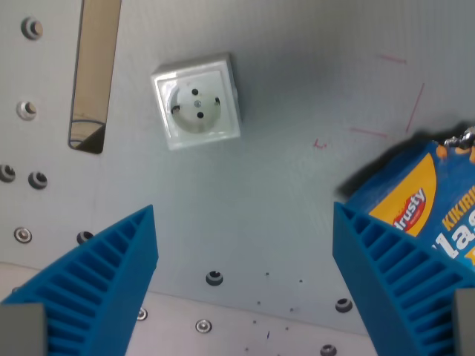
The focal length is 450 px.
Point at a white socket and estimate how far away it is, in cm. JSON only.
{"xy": [195, 92], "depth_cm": 36.7}
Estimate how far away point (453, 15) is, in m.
0.377
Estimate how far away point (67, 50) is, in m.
0.387
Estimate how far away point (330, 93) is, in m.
0.401
